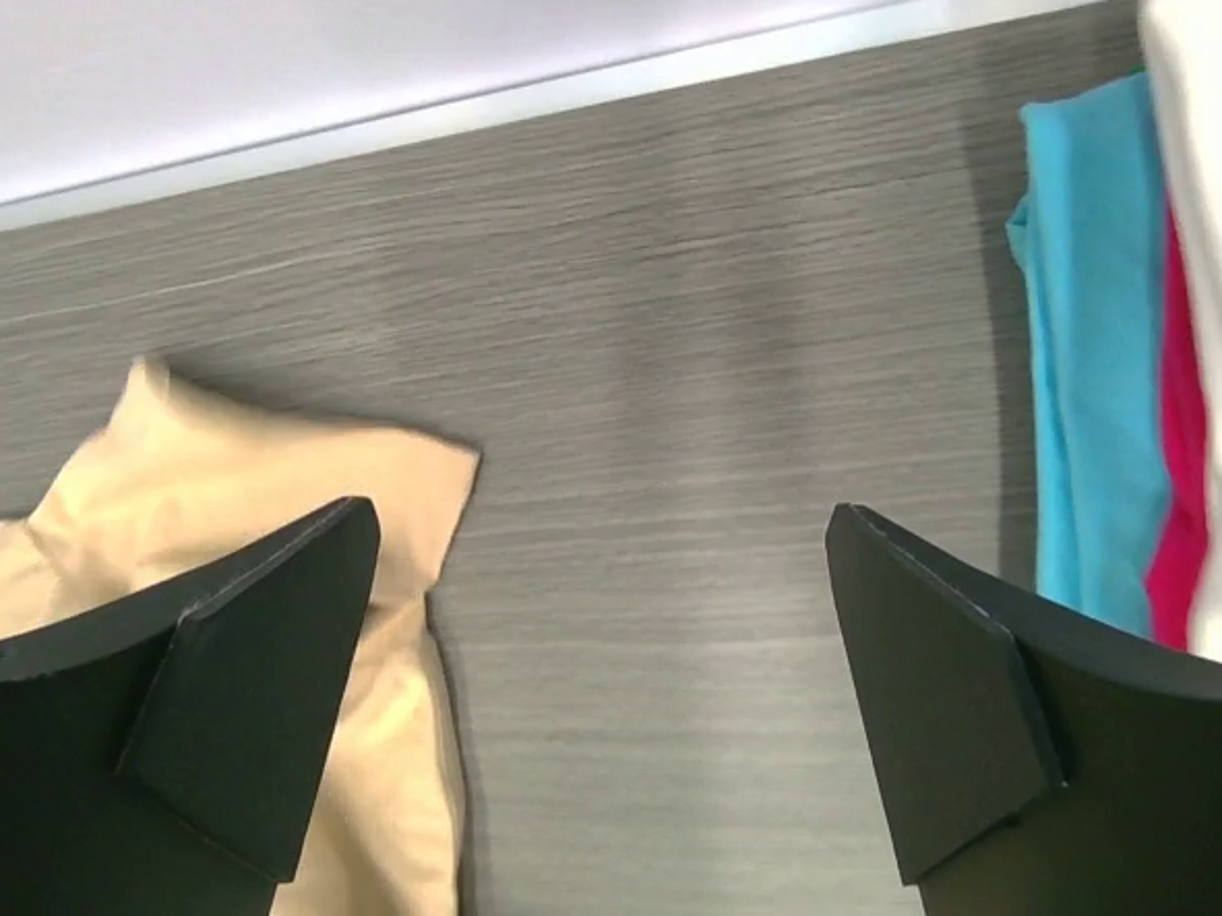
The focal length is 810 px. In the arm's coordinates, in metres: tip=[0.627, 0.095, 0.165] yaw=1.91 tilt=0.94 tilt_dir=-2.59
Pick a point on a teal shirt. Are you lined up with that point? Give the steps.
Teal shirt: at (1094, 336)
Going straight down, the gripper lands at: (717, 485)
Offset right in the image: about 0.110 m
Offset up in the image: about 0.044 m
Image right, in the arm's axes = (cos(yaw), sin(yaw)) = (cos(1.91), sin(1.91)) = (-0.333, 0.943)
Image up, in the arm's axes = (-sin(yaw), cos(yaw)) = (-0.943, -0.333)
Move = offset right * image right + offset up * image up = 0.110 * (-0.333, 0.943) + 0.044 * (-0.943, -0.333) = (-0.078, 0.089) m
Goal = tip + move = (0.627, 0.095) + (-0.078, 0.089) = (0.549, 0.184) m
Distance to move = sqrt((-0.078)^2 + 0.089^2) = 0.118 m
Lined up (within 0.02 m)? 0.118 >= 0.02, so no
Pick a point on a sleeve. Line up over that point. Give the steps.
Sleeve: at (255, 493)
Going straight down, the gripper lands at: (717, 485)
Offset right in the image: about -0.194 m
Offset up in the image: about -0.007 m
Image right, in the arm's axes = (cos(yaw), sin(yaw)) = (cos(1.91), sin(1.91)) = (-0.333, 0.943)
Image up, in the arm's axes = (-sin(yaw), cos(yaw)) = (-0.943, -0.333)
Move = offset right * image right + offset up * image up = -0.194 * (-0.333, 0.943) + (-0.007) * (-0.943, -0.333) = (0.071, -0.181) m
Goal = tip + move = (0.627, 0.095) + (0.071, -0.181) = (0.698, -0.086) m
Distance to move = sqrt(0.071^2 + (-0.181)^2) = 0.194 m
Lined up to begin with (within 0.02 m)? 0.194 >= 0.02, so no
